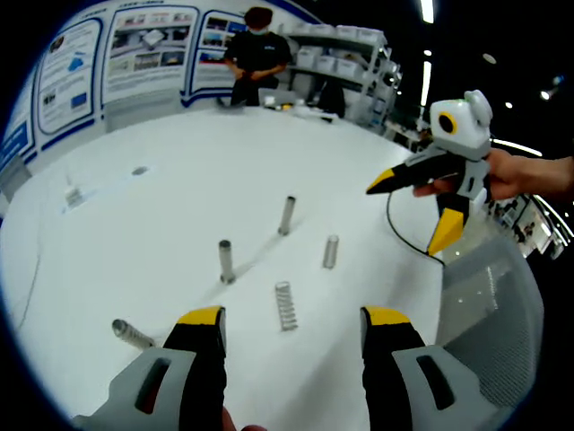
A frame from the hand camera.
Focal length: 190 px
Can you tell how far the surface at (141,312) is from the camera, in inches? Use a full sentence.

The distance from the camera to the surface at (141,312) is 5.2 inches.

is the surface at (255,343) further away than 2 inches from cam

yes

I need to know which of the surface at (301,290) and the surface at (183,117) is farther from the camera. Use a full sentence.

Of the two, the surface at (301,290) and the surface at (183,117), the farther is the surface at (183,117).

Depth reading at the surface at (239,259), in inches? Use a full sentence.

Measured from the camera, the surface at (239,259) is 8.5 inches away.

